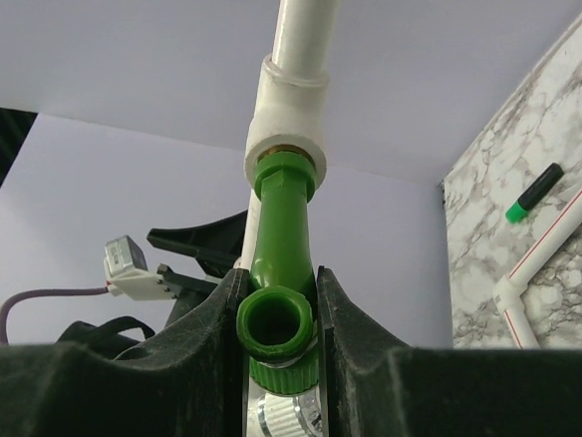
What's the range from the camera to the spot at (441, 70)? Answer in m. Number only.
0.663
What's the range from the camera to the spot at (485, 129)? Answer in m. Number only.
0.743
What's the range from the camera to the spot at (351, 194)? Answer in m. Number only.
0.895
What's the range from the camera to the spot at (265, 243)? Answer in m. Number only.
0.133
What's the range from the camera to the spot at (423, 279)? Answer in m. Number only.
0.817
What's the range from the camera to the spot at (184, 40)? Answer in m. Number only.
0.671
